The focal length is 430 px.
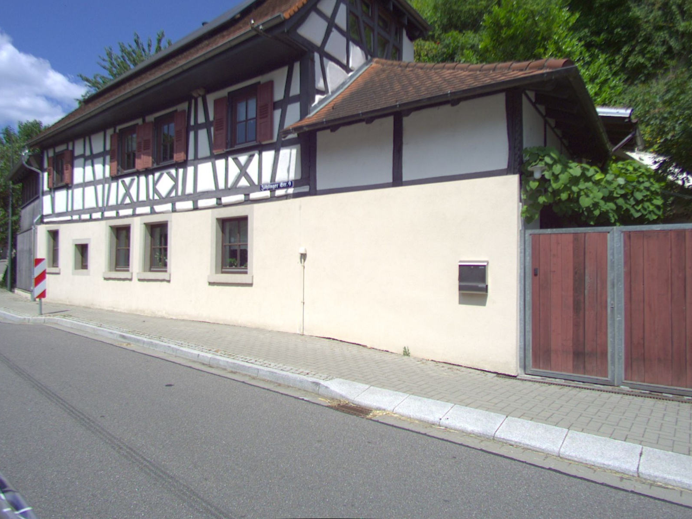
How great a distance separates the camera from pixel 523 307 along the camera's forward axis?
19.1ft

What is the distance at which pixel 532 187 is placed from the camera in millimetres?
6015

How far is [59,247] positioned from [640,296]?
1490 centimetres

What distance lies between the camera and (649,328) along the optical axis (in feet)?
16.9

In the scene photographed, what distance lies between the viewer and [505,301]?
231 inches

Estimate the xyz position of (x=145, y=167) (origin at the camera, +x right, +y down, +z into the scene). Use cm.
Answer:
(-514, -230, 1088)

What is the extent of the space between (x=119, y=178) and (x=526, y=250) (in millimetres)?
10595

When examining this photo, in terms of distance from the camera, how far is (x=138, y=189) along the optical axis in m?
11.1

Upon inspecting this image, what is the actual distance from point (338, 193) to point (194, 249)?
3988 millimetres

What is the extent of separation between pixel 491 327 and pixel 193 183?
7.33 metres

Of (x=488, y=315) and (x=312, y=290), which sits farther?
(x=312, y=290)

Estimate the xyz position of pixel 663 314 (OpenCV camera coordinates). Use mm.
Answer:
(3652, 615, 5113)

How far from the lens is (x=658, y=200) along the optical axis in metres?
8.71

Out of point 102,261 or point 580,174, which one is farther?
point 102,261

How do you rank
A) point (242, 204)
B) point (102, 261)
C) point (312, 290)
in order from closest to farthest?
point (312, 290) → point (242, 204) → point (102, 261)

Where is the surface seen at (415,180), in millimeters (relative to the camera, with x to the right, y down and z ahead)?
(1083, -1200, 6795)

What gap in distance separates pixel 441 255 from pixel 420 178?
1.25m

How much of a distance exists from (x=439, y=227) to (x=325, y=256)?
212cm

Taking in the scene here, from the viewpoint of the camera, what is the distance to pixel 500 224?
595 centimetres

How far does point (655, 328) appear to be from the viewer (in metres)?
5.17

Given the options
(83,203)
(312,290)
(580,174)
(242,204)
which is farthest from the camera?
(83,203)

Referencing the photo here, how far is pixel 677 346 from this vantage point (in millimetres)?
5029

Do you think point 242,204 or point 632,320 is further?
point 242,204
